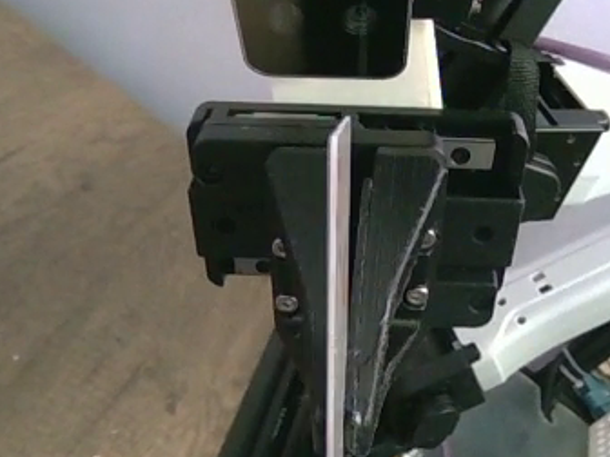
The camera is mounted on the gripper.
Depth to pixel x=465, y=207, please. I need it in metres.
Estimated at 0.221 m.
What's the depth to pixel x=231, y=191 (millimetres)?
Pixel x=231, y=191 sits about 214 mm away.
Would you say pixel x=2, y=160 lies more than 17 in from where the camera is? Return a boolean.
True
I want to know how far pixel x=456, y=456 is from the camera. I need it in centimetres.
About 64.2 cm.
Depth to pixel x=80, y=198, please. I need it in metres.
It's about 0.591 m away.
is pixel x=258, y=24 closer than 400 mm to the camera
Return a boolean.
True
